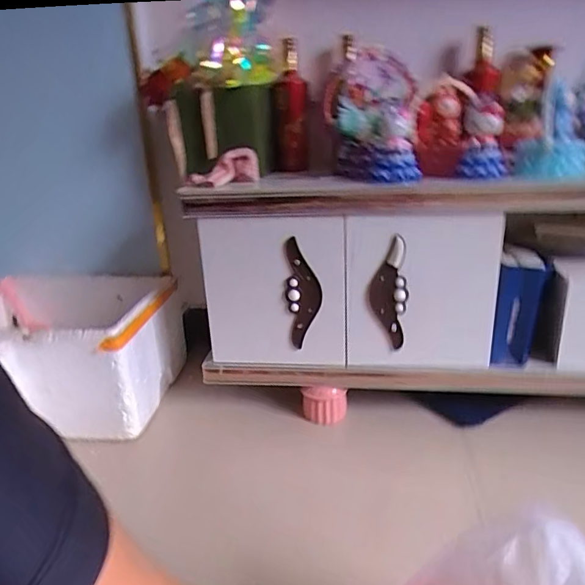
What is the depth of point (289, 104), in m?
0.96
